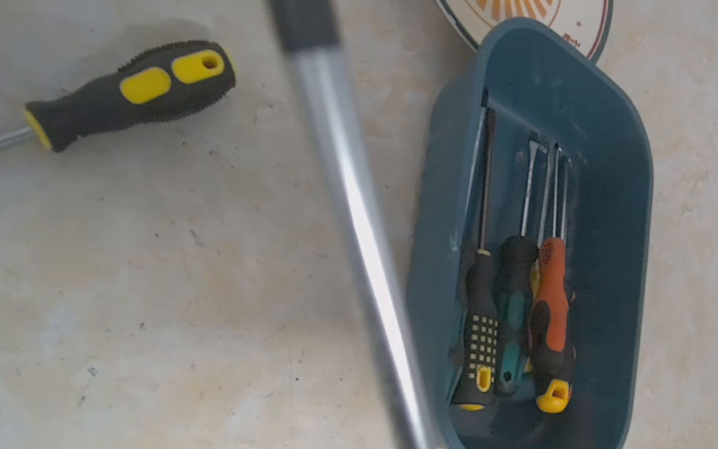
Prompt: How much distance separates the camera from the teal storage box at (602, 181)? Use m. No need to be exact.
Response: 0.38 m

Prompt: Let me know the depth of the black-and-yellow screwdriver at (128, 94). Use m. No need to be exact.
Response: 0.25 m

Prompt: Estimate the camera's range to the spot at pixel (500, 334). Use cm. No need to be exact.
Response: 32 cm

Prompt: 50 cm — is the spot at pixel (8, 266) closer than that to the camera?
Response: yes

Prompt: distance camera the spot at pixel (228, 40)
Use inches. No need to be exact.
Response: 12 in

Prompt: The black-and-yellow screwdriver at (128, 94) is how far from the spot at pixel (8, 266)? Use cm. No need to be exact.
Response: 8 cm

